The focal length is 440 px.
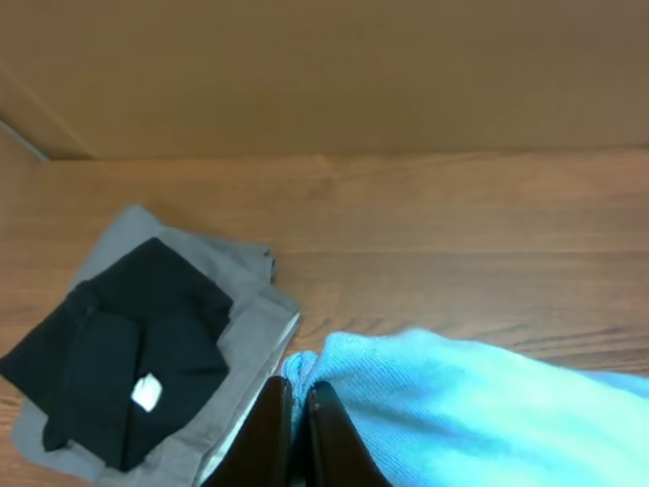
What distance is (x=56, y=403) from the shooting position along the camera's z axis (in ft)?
1.286

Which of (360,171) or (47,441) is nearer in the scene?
(47,441)

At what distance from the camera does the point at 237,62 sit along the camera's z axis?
0.500m

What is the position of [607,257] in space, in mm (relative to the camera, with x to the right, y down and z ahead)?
(341, 17, 545)

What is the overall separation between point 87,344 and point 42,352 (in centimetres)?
4.9

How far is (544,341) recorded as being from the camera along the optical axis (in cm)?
50.4

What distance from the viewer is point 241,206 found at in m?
0.626

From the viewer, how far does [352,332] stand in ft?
1.726

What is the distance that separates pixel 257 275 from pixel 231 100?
229 millimetres

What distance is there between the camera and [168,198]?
0.644 meters

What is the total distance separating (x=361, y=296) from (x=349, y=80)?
0.852 feet

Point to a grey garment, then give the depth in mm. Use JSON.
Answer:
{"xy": [234, 340], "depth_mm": 457}

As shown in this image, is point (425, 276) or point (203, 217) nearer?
point (425, 276)

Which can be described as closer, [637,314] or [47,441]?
[47,441]

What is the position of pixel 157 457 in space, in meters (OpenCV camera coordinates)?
(-0.154, 0.198, 0.395)

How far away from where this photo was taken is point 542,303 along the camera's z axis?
0.524m

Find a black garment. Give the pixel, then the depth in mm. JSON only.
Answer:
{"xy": [131, 353], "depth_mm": 409}

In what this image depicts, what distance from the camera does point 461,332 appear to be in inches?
20.31

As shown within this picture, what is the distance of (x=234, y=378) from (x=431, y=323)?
0.775ft
